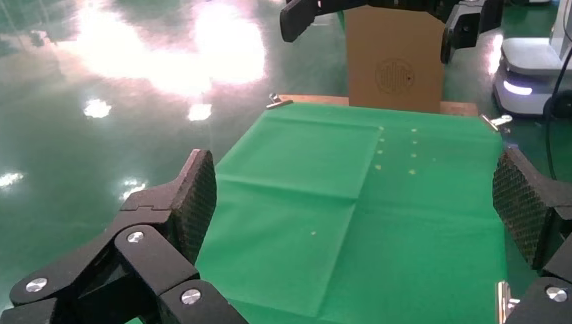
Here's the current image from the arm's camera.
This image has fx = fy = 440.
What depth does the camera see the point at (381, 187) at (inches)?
33.9 in

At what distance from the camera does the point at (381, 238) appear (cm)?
75.4 cm

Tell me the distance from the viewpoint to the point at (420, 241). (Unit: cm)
74.4 cm

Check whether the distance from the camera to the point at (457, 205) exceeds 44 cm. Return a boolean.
true

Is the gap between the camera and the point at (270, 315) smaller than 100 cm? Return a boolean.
true

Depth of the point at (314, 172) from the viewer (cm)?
90.6 cm

